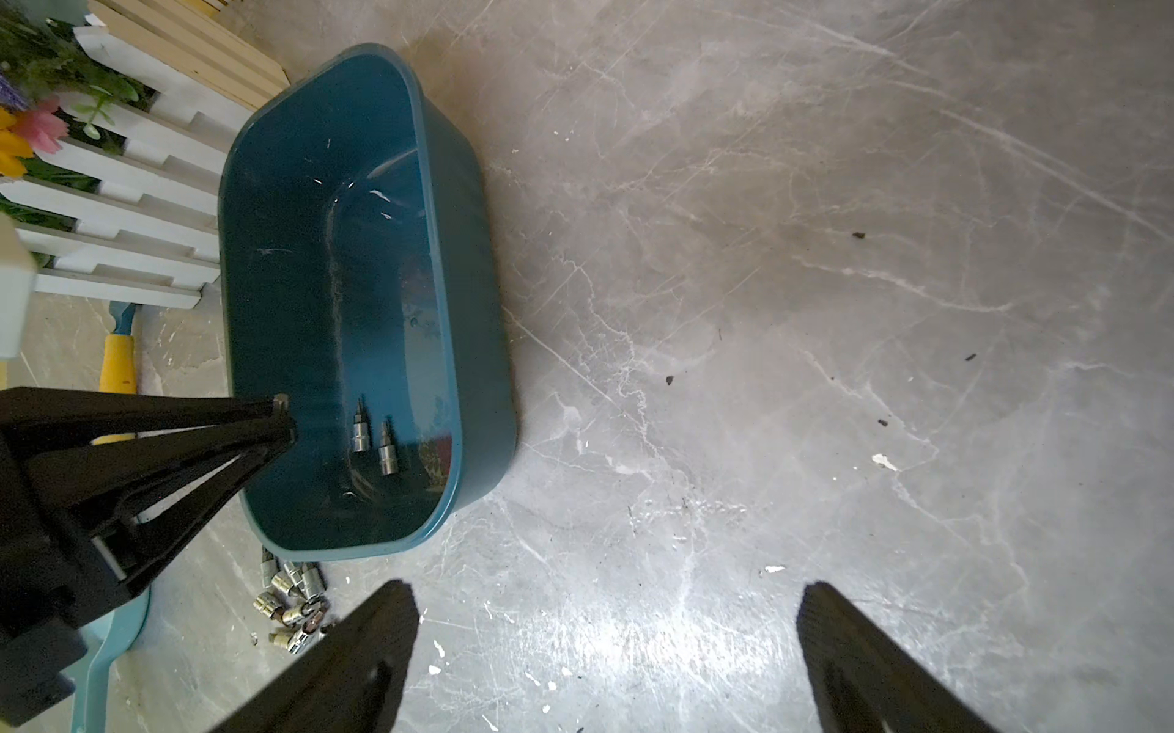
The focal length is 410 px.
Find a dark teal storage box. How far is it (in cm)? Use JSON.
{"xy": [361, 283], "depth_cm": 29.9}
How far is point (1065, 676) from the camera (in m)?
0.16
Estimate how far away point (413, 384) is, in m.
0.28
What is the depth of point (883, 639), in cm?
7.4
